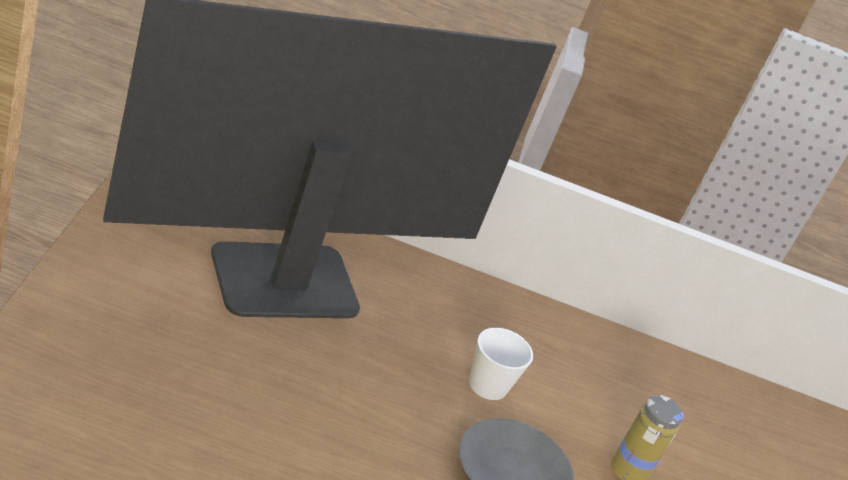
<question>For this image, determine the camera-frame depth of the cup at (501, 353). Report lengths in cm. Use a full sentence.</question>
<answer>From the viewpoint of this photo, the cup at (501, 353) is 197 cm away.</answer>
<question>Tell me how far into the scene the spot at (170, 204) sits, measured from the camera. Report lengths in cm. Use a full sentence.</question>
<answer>In this image, the depth of the spot at (170, 204) is roughly 183 cm.</answer>
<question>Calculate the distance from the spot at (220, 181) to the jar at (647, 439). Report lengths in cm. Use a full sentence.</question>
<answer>The direct distance between the spot at (220, 181) and the jar at (647, 439) works out to 72 cm.</answer>
